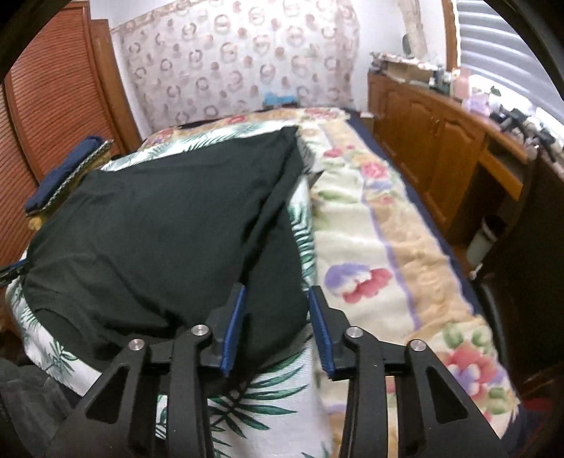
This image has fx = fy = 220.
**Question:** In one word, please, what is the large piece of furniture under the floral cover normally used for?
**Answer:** Sleeping

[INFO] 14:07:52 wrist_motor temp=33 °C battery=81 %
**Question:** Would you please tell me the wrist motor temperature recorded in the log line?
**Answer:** The wrist motor temperature was recorded as 33 °C.

**Question:** How far from the camera would you say the cream floral blanket at 387,247 is, in inches?
**Answer:** 18.5 inches

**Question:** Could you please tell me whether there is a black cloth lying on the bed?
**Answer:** Yes, there is.

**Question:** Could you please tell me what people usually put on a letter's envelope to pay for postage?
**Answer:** A postage stamp.

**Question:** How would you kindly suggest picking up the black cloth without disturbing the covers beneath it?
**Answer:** Pinch an edge and lift gently.

